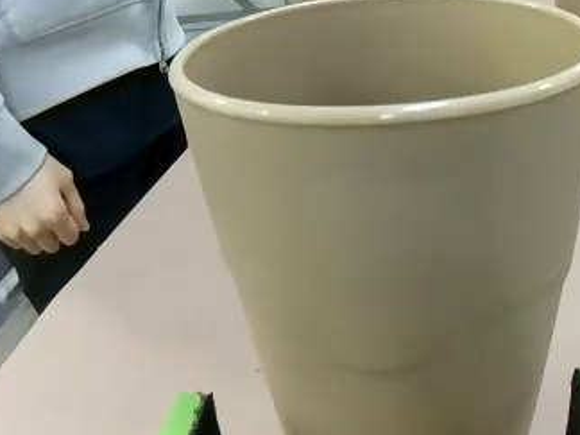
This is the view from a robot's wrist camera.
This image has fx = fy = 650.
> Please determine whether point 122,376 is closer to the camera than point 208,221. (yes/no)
Yes
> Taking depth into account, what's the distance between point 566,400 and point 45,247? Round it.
0.52 m
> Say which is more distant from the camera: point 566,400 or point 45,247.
Point 45,247
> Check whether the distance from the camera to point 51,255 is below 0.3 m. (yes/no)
No
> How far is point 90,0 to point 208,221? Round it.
0.32 m
